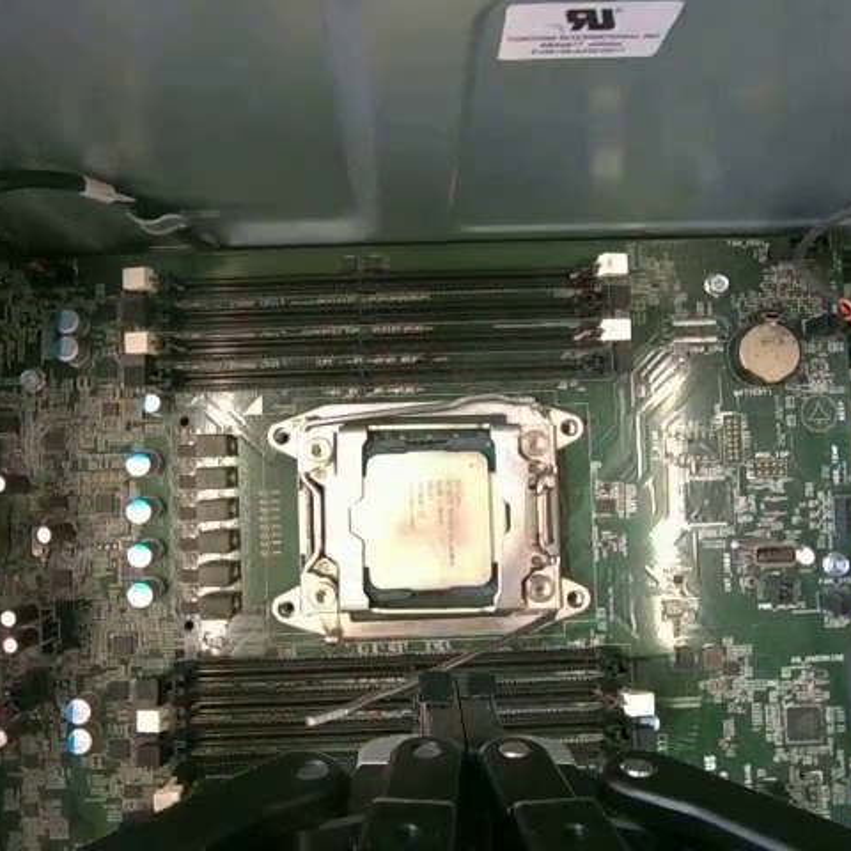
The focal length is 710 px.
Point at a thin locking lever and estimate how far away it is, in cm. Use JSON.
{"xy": [335, 713], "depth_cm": 22.5}
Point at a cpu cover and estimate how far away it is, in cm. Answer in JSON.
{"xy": [534, 515], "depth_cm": 22.5}
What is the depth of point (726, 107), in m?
0.15
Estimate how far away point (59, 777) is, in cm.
22.5
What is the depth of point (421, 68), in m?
0.14
